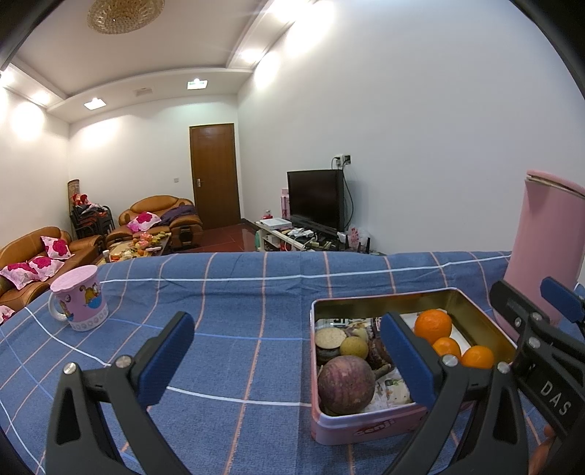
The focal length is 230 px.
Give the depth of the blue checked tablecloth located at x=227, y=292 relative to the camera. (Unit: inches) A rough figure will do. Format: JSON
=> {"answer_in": 12}
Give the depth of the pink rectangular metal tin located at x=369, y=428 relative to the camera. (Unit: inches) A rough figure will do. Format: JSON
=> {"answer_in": 4}
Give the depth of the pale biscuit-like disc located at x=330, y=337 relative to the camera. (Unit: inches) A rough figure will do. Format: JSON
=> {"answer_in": 8}
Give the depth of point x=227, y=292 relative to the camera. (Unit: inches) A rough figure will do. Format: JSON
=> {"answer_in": 12}
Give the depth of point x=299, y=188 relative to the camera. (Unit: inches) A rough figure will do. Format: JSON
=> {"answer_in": 77}
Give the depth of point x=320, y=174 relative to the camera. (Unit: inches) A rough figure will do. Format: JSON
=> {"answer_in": 64}
